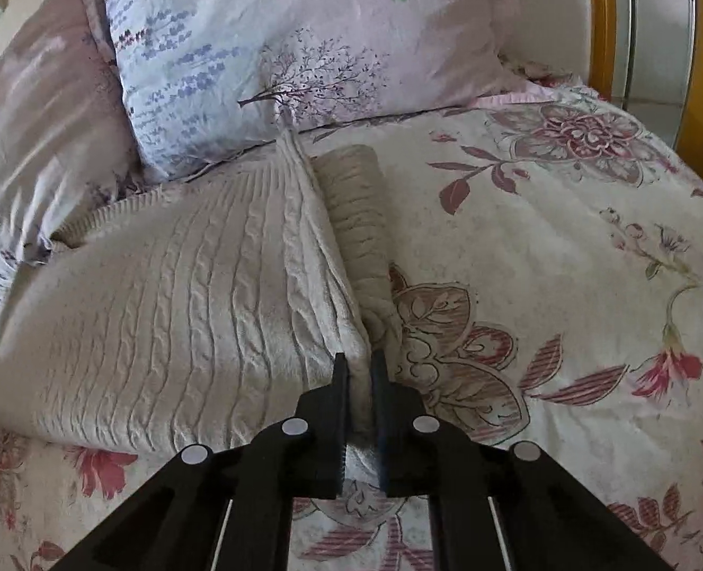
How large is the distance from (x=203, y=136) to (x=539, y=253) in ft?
0.987

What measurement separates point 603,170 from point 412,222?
6.59 inches

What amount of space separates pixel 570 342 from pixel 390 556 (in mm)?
112

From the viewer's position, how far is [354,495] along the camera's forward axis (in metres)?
0.102

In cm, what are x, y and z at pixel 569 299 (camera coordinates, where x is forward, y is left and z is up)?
(13.0, -10.3, -0.7)

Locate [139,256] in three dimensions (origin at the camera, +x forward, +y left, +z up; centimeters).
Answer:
(21.6, 16.6, 2.2)

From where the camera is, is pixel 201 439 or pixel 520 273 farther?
pixel 520 273

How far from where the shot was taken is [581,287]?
0.435 ft

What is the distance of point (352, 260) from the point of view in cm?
15.2

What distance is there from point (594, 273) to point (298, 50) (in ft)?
0.911

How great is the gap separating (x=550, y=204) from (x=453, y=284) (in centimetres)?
9.4

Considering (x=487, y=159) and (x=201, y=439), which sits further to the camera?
(x=487, y=159)

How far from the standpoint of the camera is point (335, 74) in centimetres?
24.2

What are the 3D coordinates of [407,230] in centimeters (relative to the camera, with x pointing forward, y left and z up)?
(18.4, -3.2, 3.2)

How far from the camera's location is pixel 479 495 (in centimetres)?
5.2

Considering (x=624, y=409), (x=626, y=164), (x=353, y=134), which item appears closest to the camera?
(x=624, y=409)

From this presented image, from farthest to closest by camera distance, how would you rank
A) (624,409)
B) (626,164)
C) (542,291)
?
(626,164), (542,291), (624,409)

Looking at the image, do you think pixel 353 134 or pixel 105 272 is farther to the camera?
pixel 353 134

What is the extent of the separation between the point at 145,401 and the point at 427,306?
0.143m

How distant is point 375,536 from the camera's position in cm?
9.0

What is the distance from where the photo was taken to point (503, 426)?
0.104 metres

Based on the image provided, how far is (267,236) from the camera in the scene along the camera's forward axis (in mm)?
181

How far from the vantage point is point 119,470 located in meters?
0.109
